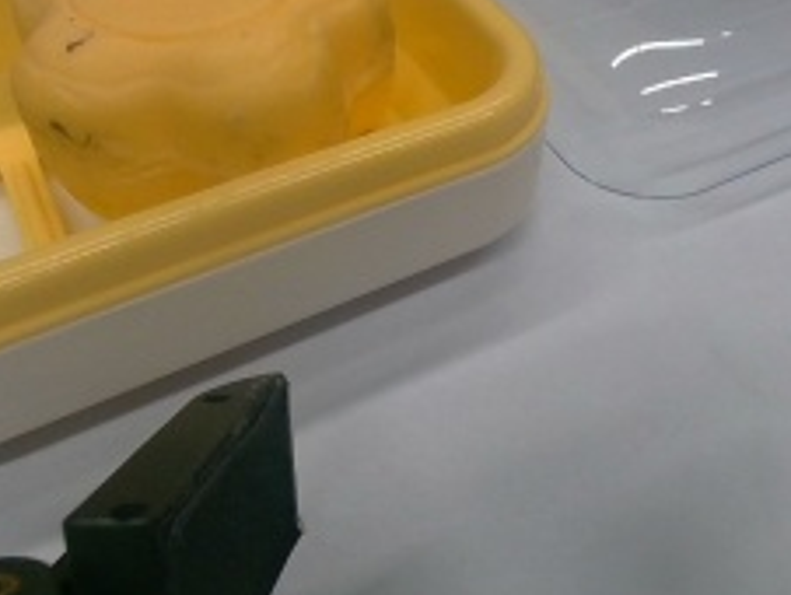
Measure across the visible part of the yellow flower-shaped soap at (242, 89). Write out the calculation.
True span ≈ 5.9 cm
Edge pixels: (15, 89), (386, 89)
Apparent span = 386 - 15 = 371 px
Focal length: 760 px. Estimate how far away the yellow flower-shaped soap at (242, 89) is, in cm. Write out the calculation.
Depth = focal length · true span / apparent span = 760 · 5.9 / 371 = 12.1 cm
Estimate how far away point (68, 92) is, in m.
0.112
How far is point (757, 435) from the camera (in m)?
0.131
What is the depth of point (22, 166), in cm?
15.1
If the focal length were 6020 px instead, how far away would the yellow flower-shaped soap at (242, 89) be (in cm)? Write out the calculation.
Depth = focal length · true span / apparent span = 6020 · 5.9 / 371 = 95.7 cm
